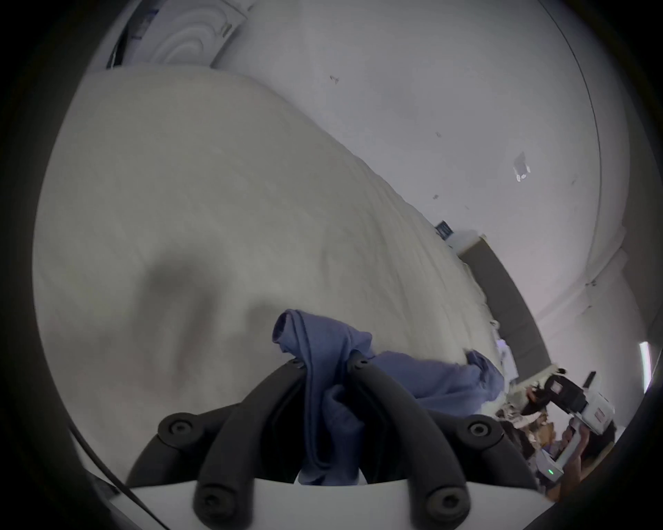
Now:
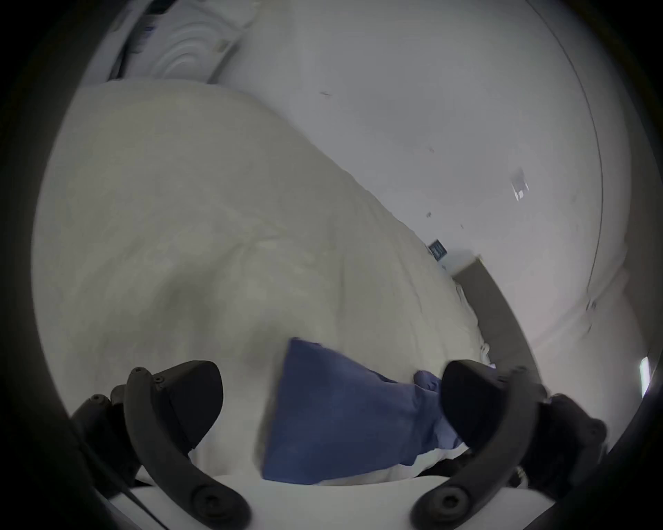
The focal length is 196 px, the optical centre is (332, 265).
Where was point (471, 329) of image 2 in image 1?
[481, 306]
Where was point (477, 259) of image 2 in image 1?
[481, 238]
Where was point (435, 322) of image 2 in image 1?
[457, 303]
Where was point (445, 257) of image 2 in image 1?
[451, 237]
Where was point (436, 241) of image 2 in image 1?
[442, 222]
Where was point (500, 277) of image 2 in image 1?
[503, 255]
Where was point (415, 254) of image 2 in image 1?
[429, 238]
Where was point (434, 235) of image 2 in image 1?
[441, 216]
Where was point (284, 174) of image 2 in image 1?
[319, 168]
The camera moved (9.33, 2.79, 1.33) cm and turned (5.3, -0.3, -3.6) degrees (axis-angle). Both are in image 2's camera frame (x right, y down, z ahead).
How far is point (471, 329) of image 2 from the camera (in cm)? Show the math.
Match in image 1: (481, 306)
Lens distortion: too large to triangulate
Estimated depth ≈ 89.6 cm
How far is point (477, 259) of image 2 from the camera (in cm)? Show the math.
Match in image 1: (481, 238)
Lens distortion: too large to triangulate
Estimated depth ≈ 134.3 cm
